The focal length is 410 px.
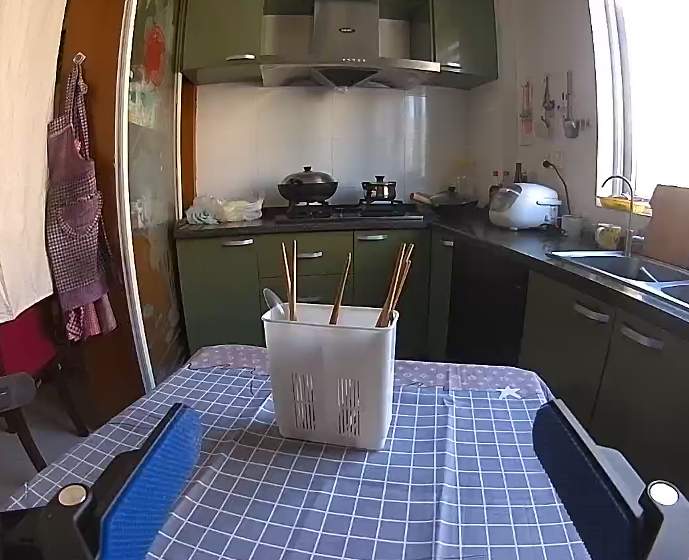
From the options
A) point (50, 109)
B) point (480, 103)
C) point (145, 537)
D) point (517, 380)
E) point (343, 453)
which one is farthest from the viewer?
point (480, 103)

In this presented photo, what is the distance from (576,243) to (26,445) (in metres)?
2.205

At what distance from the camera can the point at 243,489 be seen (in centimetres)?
38.7

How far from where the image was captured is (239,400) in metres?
0.566

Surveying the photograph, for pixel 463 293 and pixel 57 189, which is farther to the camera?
pixel 463 293

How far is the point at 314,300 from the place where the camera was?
6.769 ft

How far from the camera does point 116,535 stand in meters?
0.062

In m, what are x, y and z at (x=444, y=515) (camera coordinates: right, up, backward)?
(0.095, -0.227, -0.340)

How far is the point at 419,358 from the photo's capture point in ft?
7.396

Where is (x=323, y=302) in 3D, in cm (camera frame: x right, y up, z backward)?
(-10.6, -11.5, -207.3)

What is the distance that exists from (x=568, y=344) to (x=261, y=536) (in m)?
0.966

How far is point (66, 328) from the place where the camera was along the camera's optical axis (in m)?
1.293

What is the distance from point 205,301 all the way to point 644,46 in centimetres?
239.7

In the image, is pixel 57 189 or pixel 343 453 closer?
pixel 343 453

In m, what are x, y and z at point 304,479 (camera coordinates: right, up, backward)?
(-0.045, -0.214, -0.405)

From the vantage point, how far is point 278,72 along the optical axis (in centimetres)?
197.4

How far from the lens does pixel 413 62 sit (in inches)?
75.08

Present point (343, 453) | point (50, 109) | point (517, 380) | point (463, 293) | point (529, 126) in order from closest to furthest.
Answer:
point (343, 453) < point (517, 380) < point (50, 109) < point (463, 293) < point (529, 126)

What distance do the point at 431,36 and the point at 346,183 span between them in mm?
1027

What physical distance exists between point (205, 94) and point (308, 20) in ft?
2.540

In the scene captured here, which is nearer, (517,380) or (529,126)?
(517,380)

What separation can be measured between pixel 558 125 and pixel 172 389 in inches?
76.92

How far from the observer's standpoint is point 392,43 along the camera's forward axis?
2.265 meters
